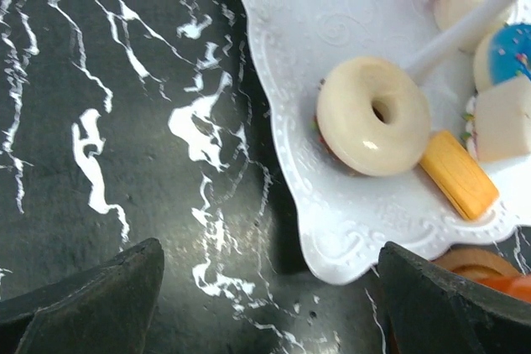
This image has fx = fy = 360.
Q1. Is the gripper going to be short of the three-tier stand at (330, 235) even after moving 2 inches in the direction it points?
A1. no

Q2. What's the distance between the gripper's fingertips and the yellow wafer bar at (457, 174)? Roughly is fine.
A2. 5 inches.

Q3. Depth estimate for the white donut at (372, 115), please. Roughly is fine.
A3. 7 inches, roughly.

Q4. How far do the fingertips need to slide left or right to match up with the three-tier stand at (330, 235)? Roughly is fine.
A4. 1 inch right to line up with the three-tier stand at (330, 235).

